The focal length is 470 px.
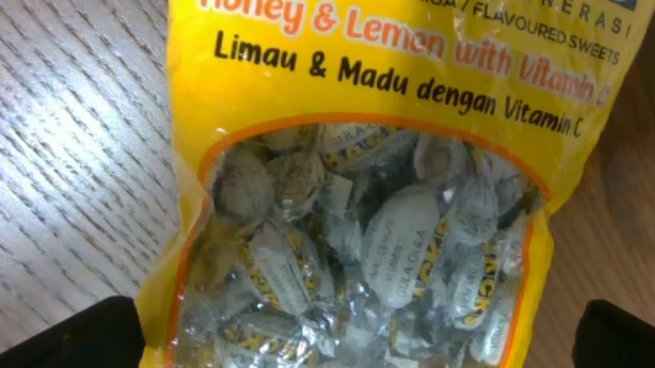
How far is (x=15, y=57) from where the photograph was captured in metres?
0.104

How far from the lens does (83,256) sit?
12.3 cm

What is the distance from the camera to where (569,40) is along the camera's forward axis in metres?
0.090

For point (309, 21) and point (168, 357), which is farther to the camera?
point (168, 357)

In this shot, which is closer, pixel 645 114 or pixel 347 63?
pixel 347 63

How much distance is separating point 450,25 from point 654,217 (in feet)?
0.335

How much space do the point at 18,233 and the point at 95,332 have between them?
0.047 m

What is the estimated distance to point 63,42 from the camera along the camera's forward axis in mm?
104

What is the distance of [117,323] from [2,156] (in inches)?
1.98

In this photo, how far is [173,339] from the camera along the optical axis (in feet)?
0.325

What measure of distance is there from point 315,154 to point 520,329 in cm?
6.5

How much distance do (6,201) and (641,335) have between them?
0.440ft

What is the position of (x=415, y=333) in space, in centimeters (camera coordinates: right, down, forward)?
(2.0, 3.3, 10.6)

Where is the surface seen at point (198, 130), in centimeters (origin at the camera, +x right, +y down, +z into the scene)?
(-2.3, -1.0, 8.5)

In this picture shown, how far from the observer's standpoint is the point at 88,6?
102 mm

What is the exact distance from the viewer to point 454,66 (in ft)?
0.279

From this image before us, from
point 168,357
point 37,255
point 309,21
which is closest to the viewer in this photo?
point 309,21

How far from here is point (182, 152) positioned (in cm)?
8.9

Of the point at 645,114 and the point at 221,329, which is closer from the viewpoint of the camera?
the point at 221,329

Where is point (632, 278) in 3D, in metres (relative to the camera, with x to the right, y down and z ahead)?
(0.097, 0.030, 0.145)

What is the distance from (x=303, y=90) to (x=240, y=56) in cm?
1.2

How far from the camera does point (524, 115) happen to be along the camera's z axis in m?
0.091

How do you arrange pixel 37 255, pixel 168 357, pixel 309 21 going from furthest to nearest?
pixel 37 255 → pixel 168 357 → pixel 309 21
